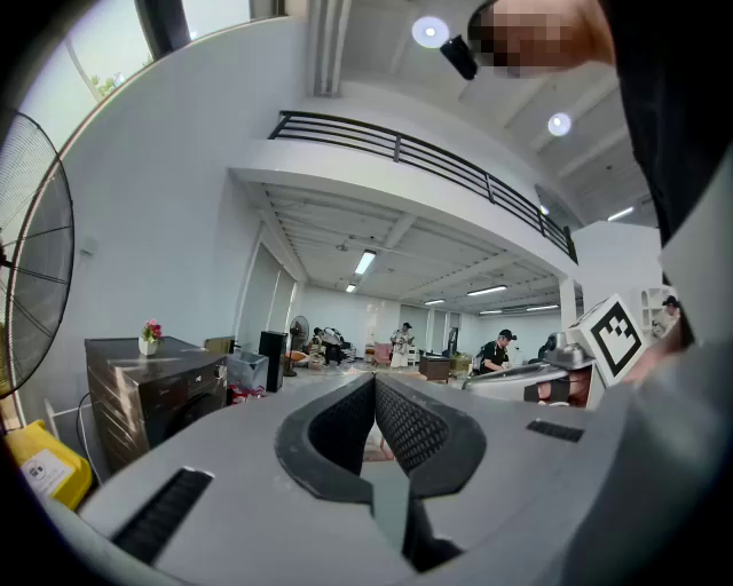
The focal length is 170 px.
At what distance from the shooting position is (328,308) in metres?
5.851

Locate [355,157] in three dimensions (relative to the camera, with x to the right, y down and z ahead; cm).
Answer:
(-15.3, -134.5, 148.4)

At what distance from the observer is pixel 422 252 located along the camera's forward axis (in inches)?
125.20

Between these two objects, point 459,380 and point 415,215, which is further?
point 459,380

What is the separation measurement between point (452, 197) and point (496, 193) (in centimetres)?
127.6

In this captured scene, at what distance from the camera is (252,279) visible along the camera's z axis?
8.900ft

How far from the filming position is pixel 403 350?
4810mm

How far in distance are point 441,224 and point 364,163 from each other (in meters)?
1.336

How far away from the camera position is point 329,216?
2445 millimetres

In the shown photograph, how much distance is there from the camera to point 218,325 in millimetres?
1647

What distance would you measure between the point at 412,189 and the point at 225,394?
2.231 metres

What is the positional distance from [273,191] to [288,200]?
24.2 cm

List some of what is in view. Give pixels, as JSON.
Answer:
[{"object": "washing machine", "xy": [156, 394]}]

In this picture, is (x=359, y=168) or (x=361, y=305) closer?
(x=359, y=168)

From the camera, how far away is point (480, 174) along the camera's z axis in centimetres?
220.0

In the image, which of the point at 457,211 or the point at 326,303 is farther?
the point at 326,303

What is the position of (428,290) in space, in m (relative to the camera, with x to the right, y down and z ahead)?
(1.817, -0.010, 5.237)

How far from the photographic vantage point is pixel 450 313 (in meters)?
6.293
